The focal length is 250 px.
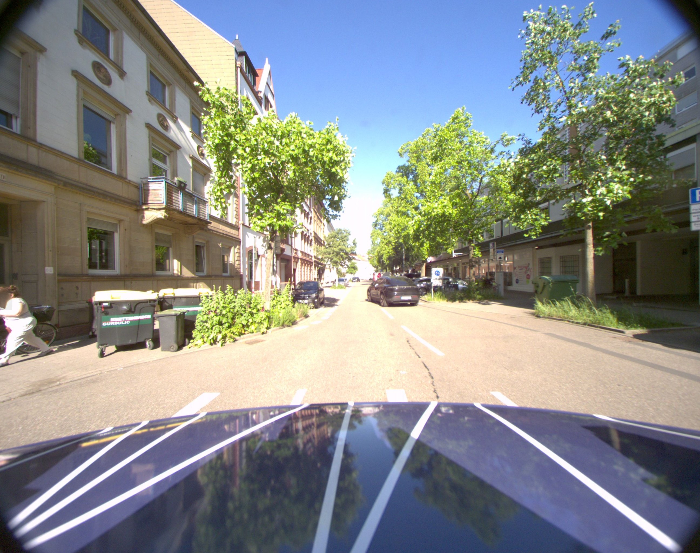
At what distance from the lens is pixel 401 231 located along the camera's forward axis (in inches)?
1051

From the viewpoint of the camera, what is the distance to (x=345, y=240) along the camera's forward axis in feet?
104

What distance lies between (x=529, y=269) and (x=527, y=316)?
12.0 m

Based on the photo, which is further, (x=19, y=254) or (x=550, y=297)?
(x=550, y=297)

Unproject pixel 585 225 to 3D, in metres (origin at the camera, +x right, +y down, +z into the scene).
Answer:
(7.94, -1.83, 8.33)

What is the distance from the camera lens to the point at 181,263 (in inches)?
424

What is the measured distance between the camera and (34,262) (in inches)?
237

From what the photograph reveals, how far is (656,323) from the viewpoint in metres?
7.35

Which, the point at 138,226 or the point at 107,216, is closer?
the point at 107,216

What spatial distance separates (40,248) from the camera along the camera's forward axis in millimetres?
5998

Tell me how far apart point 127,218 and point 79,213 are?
1.41 metres

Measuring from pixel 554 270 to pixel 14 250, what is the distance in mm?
24954

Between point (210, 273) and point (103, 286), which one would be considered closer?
point (103, 286)

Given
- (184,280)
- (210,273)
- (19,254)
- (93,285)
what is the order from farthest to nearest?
1. (210,273)
2. (184,280)
3. (93,285)
4. (19,254)

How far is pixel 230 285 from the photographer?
1470 centimetres

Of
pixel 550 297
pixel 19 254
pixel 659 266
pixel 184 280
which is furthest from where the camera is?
pixel 659 266

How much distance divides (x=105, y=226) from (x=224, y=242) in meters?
6.43

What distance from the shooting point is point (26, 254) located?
6.02 m

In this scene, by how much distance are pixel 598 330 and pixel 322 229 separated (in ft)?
151

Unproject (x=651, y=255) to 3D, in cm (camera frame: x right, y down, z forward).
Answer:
(1721, -139, 1410)

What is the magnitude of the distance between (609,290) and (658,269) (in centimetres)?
244

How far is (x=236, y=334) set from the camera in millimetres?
6591

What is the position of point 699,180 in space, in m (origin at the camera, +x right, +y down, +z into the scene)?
(13.69, -3.88, 9.66)
